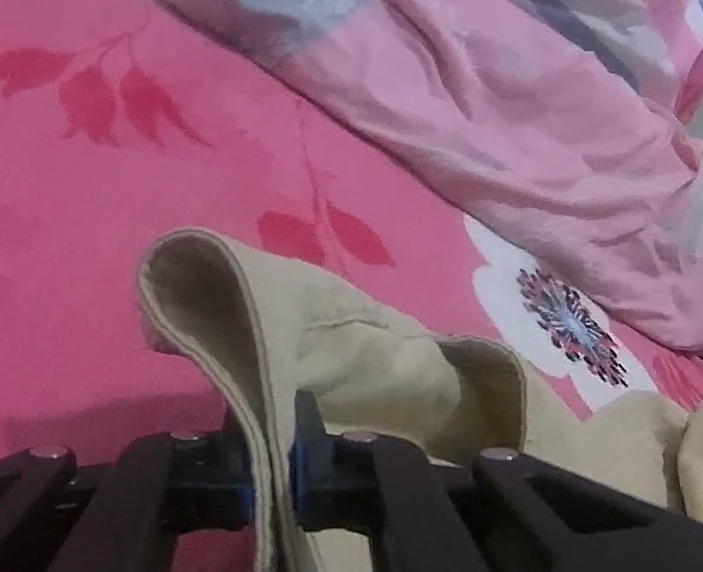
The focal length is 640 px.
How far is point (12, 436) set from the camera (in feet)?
0.504

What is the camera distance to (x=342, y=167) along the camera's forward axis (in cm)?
44.8

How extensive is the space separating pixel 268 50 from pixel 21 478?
460 mm

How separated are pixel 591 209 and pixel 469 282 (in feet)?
0.720

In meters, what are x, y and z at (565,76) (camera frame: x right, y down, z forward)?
(0.226, -0.211, 0.617)

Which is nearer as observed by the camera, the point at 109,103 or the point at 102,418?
the point at 102,418

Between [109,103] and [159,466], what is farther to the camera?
[109,103]

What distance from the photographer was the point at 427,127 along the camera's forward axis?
1.694 feet

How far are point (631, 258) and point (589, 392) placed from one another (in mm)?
243

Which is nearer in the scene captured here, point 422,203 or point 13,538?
point 13,538

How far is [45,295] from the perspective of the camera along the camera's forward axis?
0.199 metres

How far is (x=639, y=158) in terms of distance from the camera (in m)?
0.635

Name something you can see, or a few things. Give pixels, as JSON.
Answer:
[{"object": "beige garment", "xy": [349, 348]}]

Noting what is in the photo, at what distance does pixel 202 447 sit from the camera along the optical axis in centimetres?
10.4

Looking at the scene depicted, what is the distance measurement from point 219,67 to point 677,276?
54.7 centimetres

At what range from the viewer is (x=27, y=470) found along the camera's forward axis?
0.276 feet

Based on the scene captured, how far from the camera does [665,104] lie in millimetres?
722

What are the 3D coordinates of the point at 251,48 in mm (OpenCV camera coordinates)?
(-77, -191, 488)
